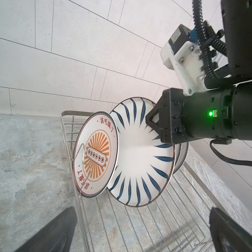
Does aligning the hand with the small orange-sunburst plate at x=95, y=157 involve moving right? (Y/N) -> N.
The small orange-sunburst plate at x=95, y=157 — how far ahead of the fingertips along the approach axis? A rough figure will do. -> 9 inches.
